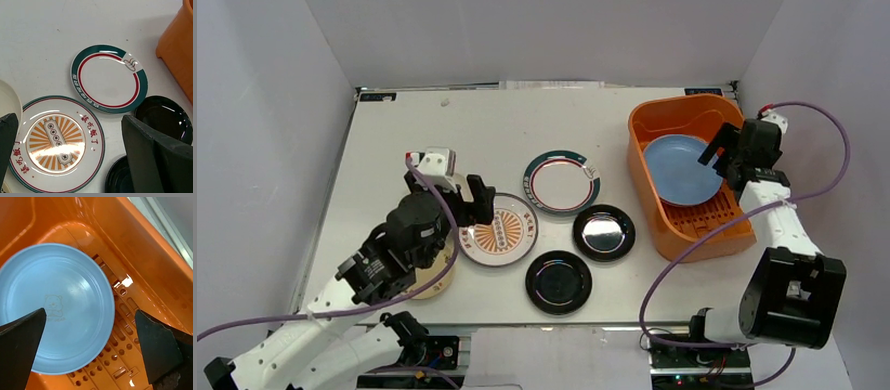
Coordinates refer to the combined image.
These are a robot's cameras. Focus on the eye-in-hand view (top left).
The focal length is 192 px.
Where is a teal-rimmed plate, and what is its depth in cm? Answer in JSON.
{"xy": [108, 78], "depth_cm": 49.4}
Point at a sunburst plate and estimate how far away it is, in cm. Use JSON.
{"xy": [56, 144], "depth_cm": 39.4}
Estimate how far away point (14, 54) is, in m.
0.473
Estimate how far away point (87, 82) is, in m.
0.475
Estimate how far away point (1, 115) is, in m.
0.398
